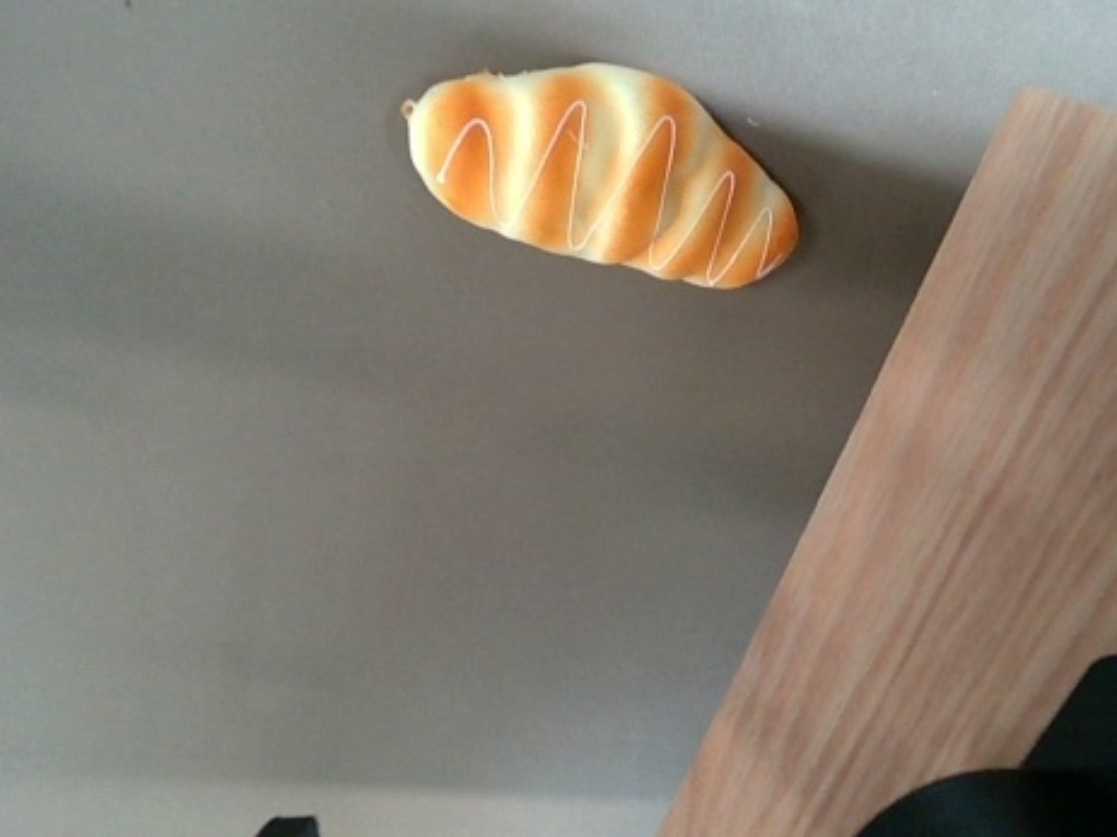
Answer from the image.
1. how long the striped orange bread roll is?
13.2 cm.
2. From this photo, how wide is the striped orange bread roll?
6.1 cm.
